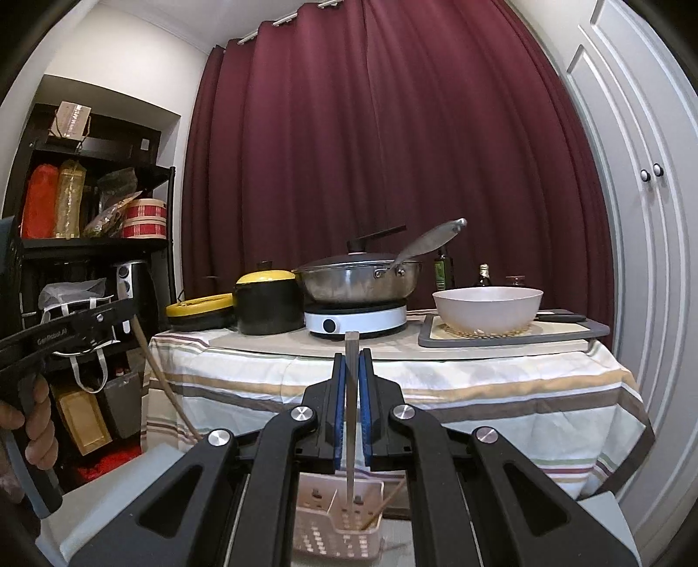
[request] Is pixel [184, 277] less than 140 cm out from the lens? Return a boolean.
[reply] true
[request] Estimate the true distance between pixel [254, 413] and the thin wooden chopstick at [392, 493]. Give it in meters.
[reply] 0.352 m
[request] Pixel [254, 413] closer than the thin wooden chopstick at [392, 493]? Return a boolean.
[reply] false
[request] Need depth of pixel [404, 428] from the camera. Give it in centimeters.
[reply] 7.5 cm
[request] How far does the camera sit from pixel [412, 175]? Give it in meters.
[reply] 0.834 m
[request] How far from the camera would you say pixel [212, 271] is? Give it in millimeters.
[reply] 1118 mm
